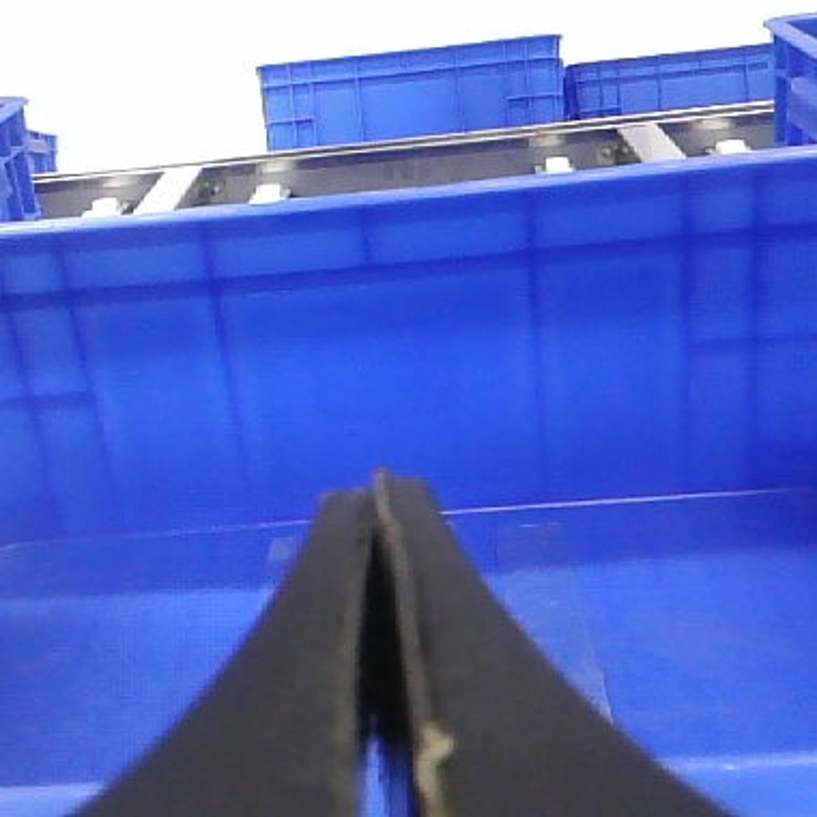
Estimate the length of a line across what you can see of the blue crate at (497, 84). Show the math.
Real size: about 41.3 cm
Edge pixels: (264, 109), (559, 77)
Size in the image = sqrt((559 - 264)^2 + (109 - 77)^2) = 297 px
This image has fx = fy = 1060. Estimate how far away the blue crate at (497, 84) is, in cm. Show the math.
Distance from the camera = focal length * real size / size in the image = 1060 * 41.3 / 297 = 147.4 cm
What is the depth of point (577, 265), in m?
0.449
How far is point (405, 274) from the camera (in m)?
0.454
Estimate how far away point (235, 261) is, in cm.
45.5
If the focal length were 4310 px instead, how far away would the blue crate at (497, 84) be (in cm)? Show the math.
Distance from the camera = focal length * real size / size in the image = 4310 * 41.3 / 297 = 599.3 cm
